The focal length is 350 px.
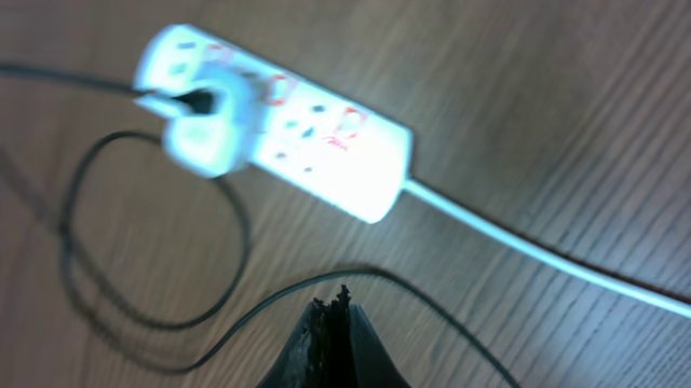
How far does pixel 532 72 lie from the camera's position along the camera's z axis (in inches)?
8.60

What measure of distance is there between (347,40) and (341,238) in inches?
5.60

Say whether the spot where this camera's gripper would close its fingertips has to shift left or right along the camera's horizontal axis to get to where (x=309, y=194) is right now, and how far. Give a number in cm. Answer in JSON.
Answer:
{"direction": "left", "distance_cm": 2.5}

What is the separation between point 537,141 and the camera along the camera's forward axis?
0.732 ft

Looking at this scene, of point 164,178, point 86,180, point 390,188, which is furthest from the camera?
point 86,180

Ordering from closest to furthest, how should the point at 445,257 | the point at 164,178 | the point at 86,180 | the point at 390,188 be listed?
the point at 390,188
the point at 445,257
the point at 164,178
the point at 86,180

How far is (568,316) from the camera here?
0.769 feet

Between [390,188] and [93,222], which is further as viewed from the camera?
[93,222]

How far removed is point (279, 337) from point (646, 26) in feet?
1.078

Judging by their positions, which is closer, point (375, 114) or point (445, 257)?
point (375, 114)

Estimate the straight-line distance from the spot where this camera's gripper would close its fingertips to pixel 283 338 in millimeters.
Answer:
220

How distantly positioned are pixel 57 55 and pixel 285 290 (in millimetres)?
283

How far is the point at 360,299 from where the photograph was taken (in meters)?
0.268

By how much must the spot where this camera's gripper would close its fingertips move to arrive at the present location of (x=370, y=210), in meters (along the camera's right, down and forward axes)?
(0.019, -0.023, 0.137)

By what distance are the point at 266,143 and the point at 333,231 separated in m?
0.081

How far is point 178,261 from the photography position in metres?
0.303

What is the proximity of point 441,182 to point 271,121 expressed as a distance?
0.123 meters

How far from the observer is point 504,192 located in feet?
0.760

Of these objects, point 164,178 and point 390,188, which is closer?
point 390,188

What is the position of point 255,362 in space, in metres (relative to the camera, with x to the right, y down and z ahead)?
(-0.075, 0.147, 0.301)

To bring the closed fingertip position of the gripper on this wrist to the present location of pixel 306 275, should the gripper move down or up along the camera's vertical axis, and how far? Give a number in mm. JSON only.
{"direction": "down", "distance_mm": 31}

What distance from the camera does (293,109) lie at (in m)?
0.232

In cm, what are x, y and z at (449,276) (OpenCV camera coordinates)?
(7.7, 6.0, 24.9)

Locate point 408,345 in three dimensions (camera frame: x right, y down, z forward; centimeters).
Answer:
(5.0, 11.7, 26.5)

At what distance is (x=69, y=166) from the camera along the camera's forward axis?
316 mm

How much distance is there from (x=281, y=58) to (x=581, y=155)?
0.211m

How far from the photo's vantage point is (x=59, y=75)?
30.3 cm
